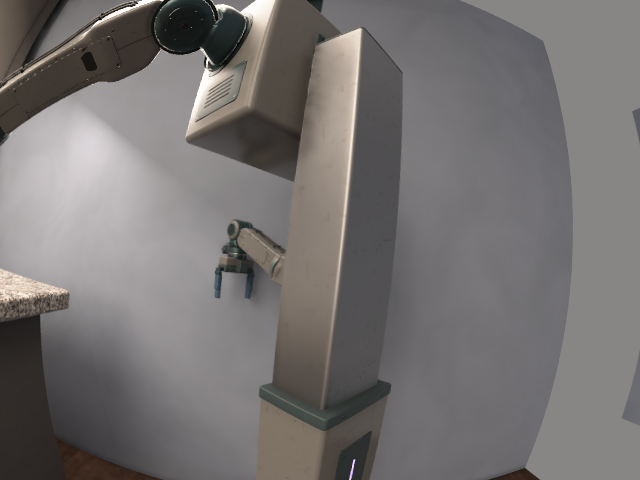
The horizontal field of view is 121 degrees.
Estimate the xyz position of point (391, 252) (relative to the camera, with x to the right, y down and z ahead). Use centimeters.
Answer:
(9.9, 1.7, 41.2)

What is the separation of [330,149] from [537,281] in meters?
1.347

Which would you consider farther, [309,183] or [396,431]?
[396,431]

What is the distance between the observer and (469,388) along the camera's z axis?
1101 millimetres

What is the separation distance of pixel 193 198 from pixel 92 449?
4.338 ft

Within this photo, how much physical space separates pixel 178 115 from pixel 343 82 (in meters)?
0.974

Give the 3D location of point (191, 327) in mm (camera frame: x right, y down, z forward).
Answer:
(-473, 322, 1010)

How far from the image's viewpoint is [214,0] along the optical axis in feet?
3.639

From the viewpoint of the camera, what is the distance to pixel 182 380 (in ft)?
3.247

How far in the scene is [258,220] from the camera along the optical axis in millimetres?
1063

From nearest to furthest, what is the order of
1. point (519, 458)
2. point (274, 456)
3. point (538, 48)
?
point (274, 456)
point (519, 458)
point (538, 48)

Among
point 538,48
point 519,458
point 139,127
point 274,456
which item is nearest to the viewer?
point 274,456

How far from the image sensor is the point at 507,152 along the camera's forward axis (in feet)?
3.929

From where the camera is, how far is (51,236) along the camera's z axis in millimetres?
962

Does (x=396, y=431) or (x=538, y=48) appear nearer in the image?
(x=396, y=431)

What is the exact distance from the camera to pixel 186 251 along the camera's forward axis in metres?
1.028

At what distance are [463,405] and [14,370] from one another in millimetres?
1641

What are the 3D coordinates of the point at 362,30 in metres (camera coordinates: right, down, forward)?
(0.059, -0.292, 0.348)

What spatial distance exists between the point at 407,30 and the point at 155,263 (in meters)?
1.542

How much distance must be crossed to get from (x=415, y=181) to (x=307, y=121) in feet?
2.786

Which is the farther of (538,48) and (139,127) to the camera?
(538,48)

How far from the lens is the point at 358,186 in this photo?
340mm

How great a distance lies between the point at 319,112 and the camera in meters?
0.372
